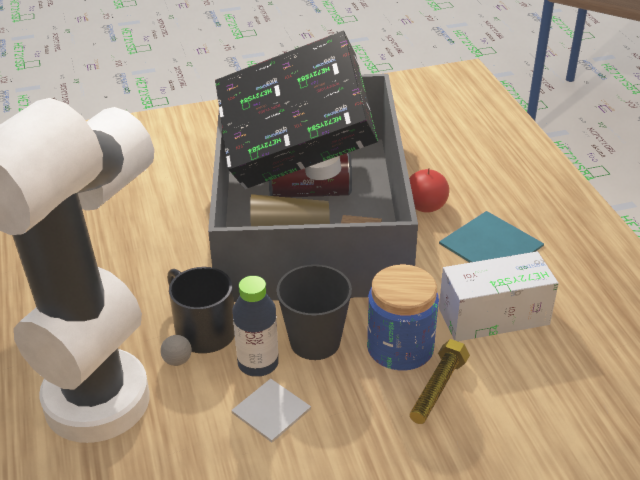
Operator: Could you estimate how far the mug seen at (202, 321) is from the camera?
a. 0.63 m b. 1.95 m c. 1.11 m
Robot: c
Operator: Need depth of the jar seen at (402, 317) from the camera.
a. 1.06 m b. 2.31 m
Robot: a
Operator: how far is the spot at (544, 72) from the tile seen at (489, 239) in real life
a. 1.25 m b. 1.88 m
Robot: b
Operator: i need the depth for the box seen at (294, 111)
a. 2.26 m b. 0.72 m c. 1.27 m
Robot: c
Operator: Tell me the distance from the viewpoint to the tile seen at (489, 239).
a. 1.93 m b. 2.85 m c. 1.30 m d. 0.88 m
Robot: c
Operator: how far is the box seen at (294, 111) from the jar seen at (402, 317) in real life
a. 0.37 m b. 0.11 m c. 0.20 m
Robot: a
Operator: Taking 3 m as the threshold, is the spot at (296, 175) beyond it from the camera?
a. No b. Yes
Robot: a
